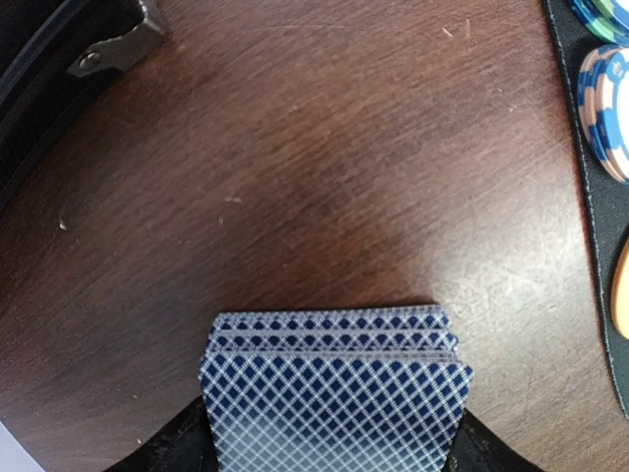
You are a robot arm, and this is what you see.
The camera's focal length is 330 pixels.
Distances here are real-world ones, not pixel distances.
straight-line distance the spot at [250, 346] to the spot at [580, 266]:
9.7 cm
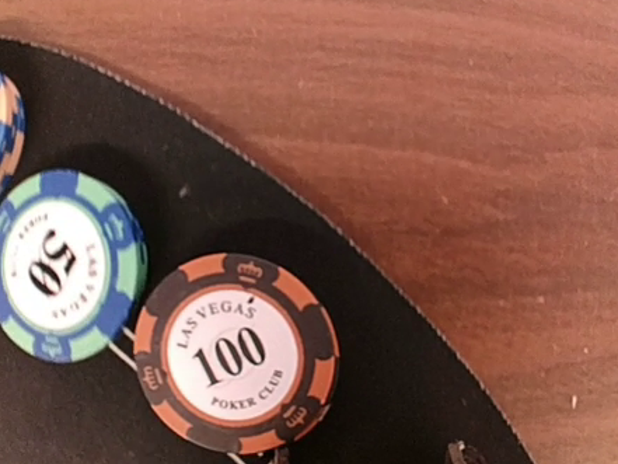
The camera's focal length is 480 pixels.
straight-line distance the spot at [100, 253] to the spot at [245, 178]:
3.5 cm
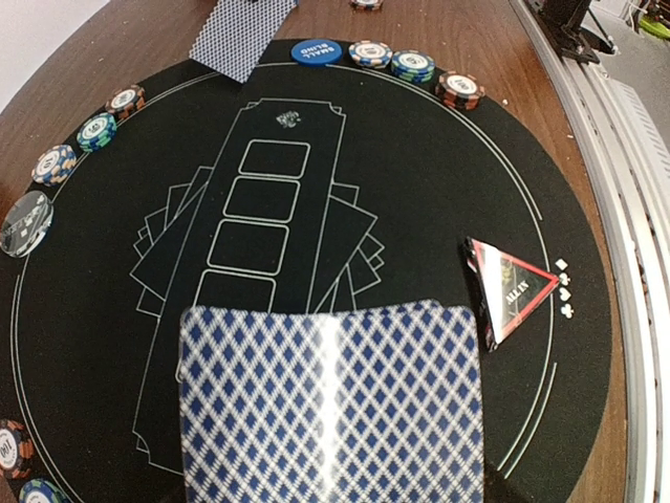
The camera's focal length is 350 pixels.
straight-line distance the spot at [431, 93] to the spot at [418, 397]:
27.7 cm
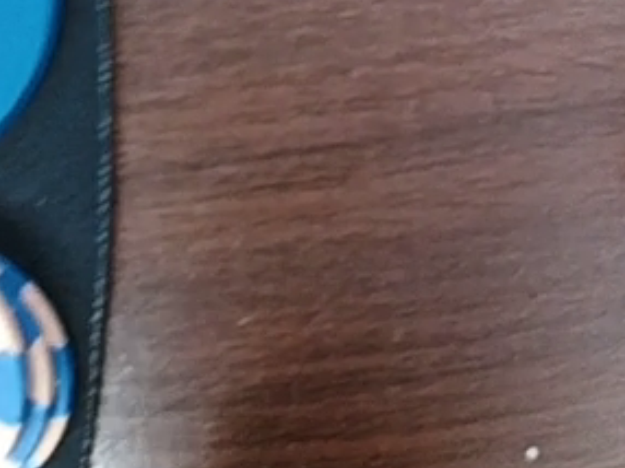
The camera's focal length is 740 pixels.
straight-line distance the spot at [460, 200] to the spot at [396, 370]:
2.7 cm
